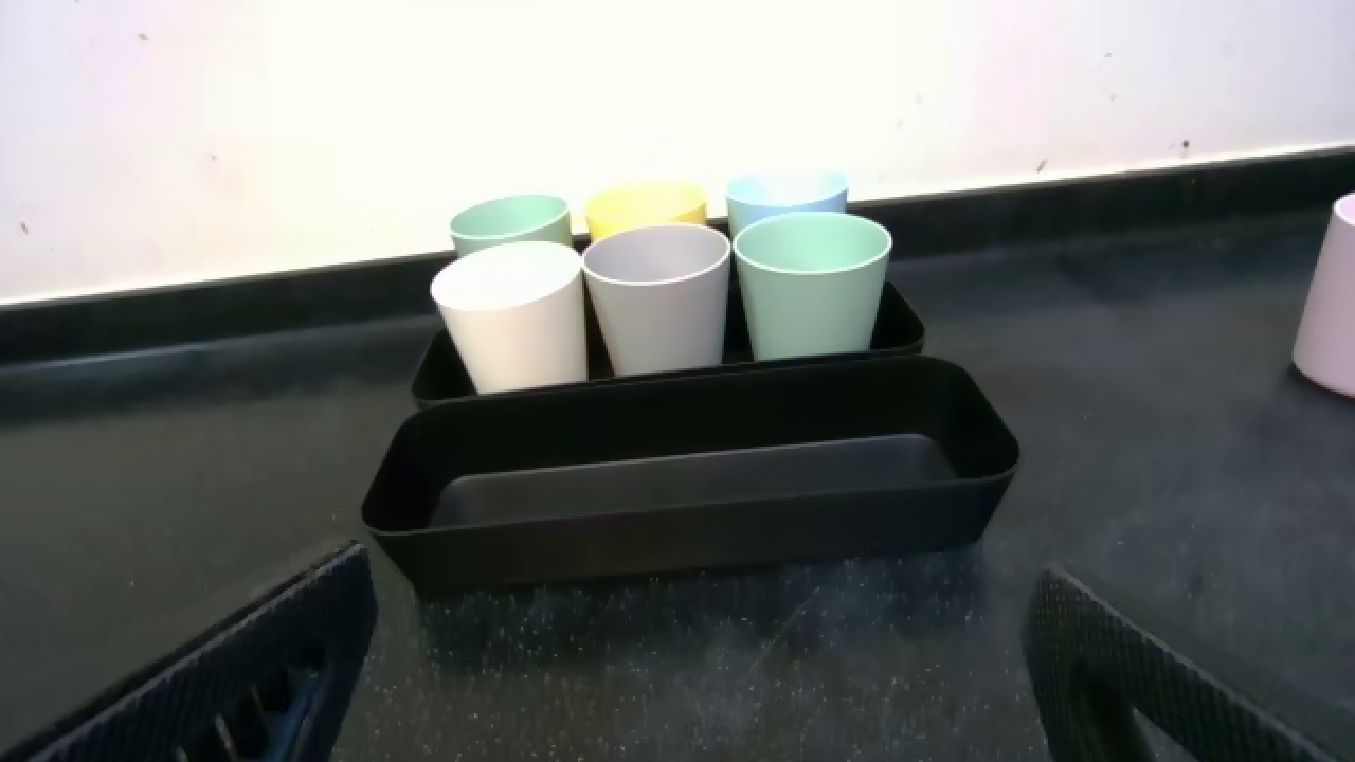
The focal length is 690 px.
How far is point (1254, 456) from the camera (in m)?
0.304
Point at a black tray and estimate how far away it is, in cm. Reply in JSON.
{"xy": [830, 458], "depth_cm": 32.8}
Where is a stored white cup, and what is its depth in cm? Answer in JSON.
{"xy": [515, 341], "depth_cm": 32.7}
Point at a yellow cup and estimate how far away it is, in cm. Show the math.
Position in the image: (642, 204)
Endpoints: (586, 216), (703, 198)
Size in the image = √((703 - 586)² + (216 - 198)²) = 118 px
Actual size ≈ 7.2 cm
Distance = focal length · actual size / size in the image = 690 · 7.2 / 118 = 42.1 cm
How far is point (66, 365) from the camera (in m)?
0.487
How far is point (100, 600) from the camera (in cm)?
30.2
